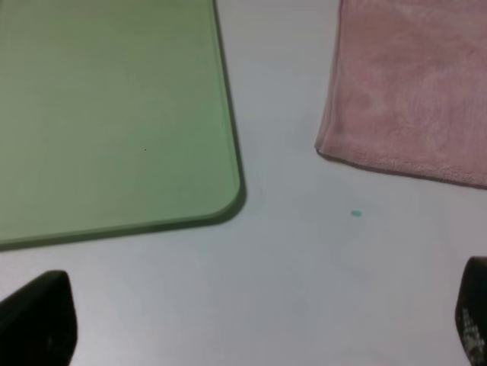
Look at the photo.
You're trying to reach the towel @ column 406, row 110. Move left or right?
Answer:
Right
